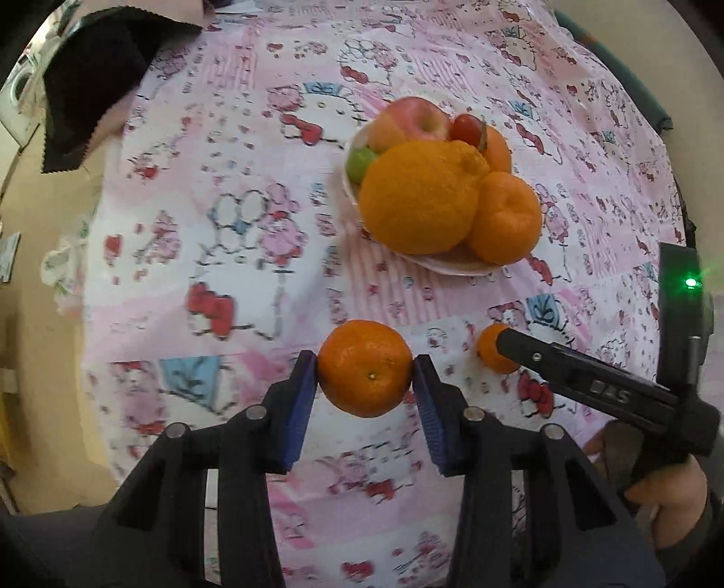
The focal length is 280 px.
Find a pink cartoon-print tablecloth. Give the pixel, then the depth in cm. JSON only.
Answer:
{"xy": [235, 253], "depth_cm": 20.9}

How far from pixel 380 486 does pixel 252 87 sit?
1.472 feet

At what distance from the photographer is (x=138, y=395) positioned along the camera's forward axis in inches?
5.88

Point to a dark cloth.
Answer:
[90,91]

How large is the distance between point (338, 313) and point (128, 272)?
19.8cm

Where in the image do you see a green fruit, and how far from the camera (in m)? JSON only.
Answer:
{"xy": [359, 163], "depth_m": 0.219}

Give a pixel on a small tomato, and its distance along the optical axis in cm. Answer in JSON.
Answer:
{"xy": [465, 129], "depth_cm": 20.2}

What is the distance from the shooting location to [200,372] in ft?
0.559

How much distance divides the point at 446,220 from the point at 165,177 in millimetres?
265

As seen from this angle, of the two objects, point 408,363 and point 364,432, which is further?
point 364,432

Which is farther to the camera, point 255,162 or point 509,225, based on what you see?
point 255,162

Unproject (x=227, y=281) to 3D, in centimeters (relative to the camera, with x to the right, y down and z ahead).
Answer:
(-10.4, -0.6, 19.4)

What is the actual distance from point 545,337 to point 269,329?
0.264 meters

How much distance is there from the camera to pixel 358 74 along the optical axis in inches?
12.29

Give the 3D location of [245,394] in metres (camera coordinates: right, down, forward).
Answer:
(-0.083, 0.074, 0.175)

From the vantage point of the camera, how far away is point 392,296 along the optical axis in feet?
0.752

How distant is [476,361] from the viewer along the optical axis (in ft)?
0.746

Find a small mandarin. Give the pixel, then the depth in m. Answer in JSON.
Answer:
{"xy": [365, 367], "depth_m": 0.116}

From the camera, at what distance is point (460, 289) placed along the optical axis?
9.62 inches

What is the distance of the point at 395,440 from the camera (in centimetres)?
19.1

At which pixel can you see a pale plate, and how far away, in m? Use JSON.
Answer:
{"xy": [456, 265], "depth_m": 0.228}

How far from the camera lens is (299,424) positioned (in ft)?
0.271

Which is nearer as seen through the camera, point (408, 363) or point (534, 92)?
point (408, 363)
